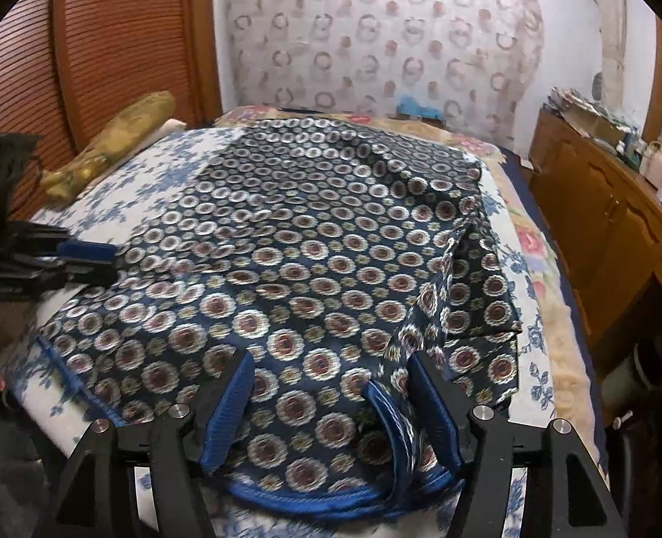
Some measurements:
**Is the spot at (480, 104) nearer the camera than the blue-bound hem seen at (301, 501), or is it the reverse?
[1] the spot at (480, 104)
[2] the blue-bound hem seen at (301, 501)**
2

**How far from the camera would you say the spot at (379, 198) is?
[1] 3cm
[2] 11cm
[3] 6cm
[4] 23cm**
4

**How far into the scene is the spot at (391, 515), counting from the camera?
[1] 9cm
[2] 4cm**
1

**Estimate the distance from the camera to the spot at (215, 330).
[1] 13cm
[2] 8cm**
1

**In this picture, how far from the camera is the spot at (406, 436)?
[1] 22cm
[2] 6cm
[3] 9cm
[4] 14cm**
3

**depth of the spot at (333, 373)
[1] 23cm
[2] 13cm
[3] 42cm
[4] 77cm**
2

